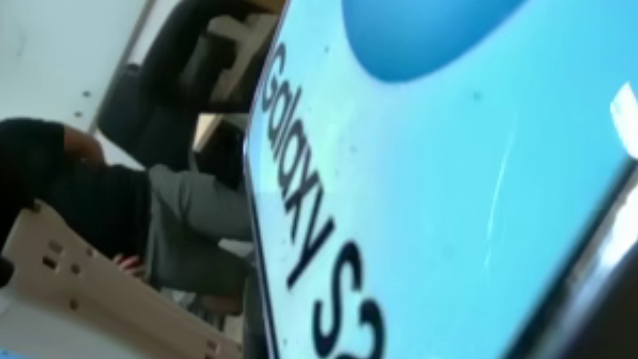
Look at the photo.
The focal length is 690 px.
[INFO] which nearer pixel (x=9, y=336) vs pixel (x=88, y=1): Pixel (x=9, y=336).
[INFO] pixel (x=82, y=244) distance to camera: 353 millimeters.
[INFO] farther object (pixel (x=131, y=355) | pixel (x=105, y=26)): Pixel (x=105, y=26).
